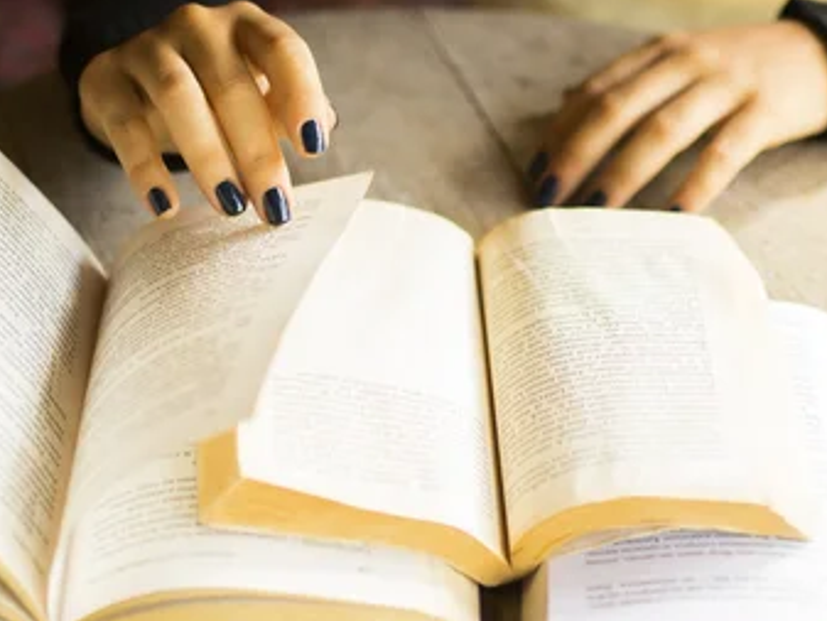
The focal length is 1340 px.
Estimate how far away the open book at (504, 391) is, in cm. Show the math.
Opposite edges: (198, 452), (806, 475)
Actual size: about 28.3 cm
Apparent size = sqrt((806 - 198)^2 + (475 - 452)^2) = 608 px
Depth = focal length * actual size / apparent size = 1340 * 28.3 / 608 = 62.4 cm
